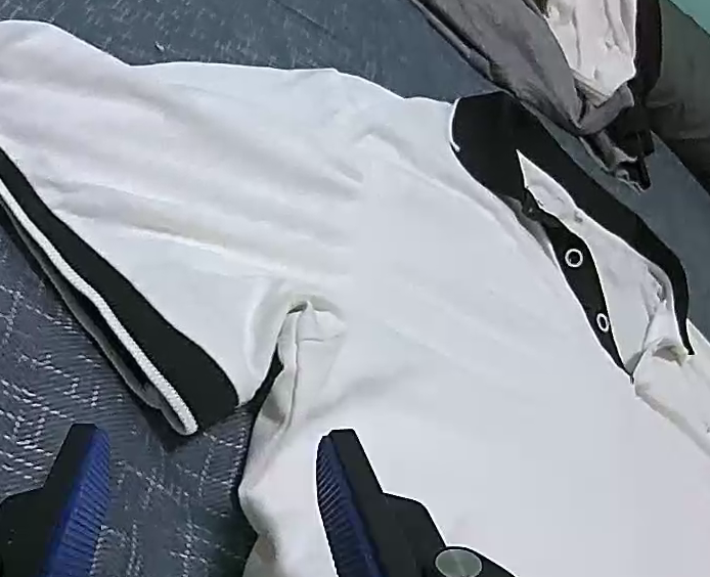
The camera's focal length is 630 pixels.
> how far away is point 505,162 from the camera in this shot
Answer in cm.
37.9
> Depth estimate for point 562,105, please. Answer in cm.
58.9
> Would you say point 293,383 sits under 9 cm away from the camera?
No.
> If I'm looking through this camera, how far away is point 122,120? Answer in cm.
19.3
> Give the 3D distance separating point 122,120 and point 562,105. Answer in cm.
50.5
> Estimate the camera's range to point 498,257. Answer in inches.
12.7
